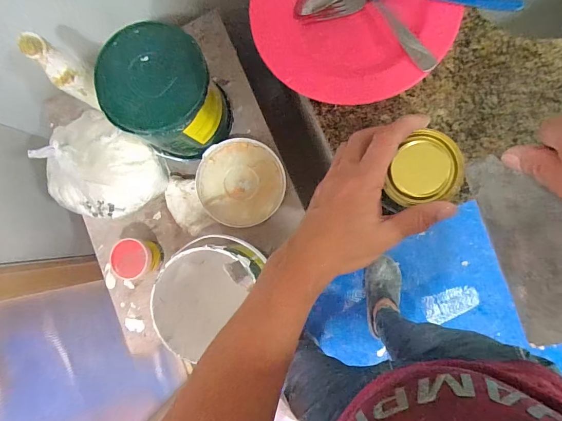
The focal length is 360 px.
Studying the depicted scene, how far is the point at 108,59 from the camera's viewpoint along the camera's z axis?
555mm

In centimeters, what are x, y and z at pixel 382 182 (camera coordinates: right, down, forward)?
(8.8, -2.5, 31.2)

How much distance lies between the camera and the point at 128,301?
2.542ft

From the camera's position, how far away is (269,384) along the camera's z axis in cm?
29.2

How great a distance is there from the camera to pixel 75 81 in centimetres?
60.7

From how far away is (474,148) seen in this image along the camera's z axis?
1.272 feet

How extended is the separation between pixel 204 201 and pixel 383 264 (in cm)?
78.6

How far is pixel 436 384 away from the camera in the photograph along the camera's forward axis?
12.82 inches

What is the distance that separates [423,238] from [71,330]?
1.398 meters

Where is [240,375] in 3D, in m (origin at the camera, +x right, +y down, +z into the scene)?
(-0.032, 0.130, 0.283)

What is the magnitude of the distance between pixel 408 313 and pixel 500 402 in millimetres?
1086

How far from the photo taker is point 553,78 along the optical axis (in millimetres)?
381

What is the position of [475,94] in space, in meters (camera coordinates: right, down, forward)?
(0.211, -0.126, 0.391)

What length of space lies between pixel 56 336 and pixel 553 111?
1.691 meters

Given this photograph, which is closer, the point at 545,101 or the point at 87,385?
the point at 545,101

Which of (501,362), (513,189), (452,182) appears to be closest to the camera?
(513,189)

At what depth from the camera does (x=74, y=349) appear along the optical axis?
4.883ft

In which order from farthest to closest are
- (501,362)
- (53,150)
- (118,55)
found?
(53,150) → (118,55) → (501,362)

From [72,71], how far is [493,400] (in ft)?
2.346

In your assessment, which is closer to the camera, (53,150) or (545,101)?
(545,101)

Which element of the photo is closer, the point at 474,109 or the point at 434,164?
the point at 434,164

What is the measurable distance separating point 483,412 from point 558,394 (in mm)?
207

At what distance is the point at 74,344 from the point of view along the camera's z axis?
1469 mm
